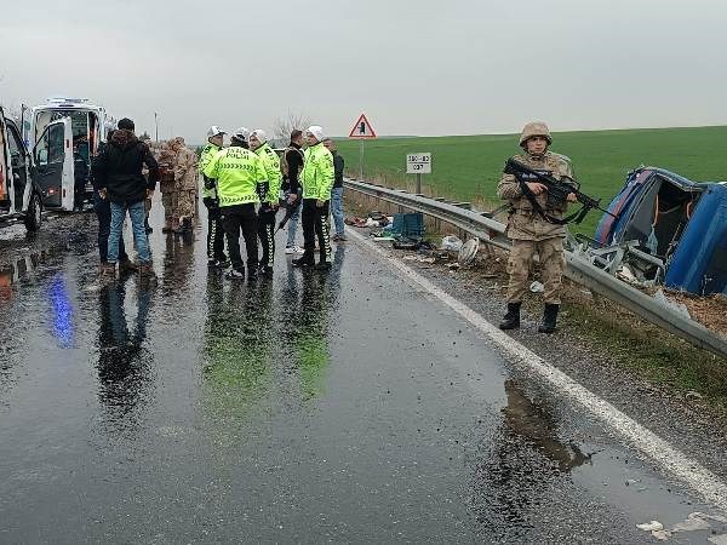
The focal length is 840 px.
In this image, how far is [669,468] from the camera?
4119 millimetres

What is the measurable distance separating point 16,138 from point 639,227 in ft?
34.5

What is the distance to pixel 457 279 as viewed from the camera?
986cm

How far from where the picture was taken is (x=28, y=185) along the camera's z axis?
1474cm

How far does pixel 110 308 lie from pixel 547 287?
406 cm

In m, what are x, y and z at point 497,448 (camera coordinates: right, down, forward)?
(0.70, 0.92, 4.39)

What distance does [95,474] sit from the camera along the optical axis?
156 inches

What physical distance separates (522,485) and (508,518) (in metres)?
0.39

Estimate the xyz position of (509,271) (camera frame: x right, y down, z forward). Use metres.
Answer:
(1.26, -0.01, 7.25)

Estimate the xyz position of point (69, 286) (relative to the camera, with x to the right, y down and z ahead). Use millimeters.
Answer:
(-3227, 153, 9182)

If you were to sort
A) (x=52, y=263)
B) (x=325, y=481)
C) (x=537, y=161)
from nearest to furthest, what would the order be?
(x=325, y=481) → (x=537, y=161) → (x=52, y=263)

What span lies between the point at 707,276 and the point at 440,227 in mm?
6424

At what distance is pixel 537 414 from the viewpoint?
489 cm

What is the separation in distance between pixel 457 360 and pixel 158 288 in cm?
417

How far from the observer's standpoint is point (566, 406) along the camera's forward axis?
16.5 feet

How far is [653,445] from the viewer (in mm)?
4428

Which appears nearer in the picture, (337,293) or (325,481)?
(325,481)

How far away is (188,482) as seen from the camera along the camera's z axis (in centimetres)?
388

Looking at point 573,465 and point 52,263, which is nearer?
point 573,465

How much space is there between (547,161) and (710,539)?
13.8 feet

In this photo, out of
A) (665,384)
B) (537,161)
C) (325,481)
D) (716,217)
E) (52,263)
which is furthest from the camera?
(52,263)

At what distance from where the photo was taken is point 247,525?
3.45 m

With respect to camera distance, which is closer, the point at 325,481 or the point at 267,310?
the point at 325,481
